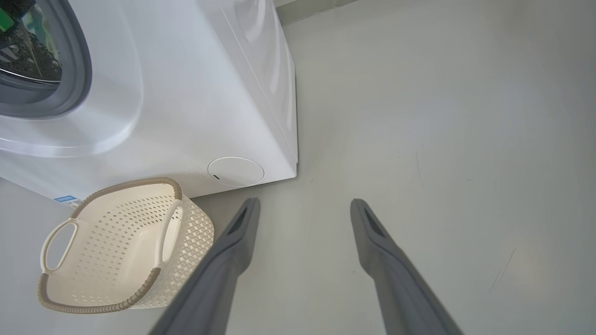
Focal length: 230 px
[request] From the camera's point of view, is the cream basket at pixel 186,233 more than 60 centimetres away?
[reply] no
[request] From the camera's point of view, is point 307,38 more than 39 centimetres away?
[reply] yes
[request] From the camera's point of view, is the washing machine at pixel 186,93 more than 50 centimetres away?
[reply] no
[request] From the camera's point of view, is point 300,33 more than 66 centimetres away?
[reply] yes
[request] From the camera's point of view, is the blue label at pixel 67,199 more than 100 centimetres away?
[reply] no
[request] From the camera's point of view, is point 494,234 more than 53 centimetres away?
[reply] no
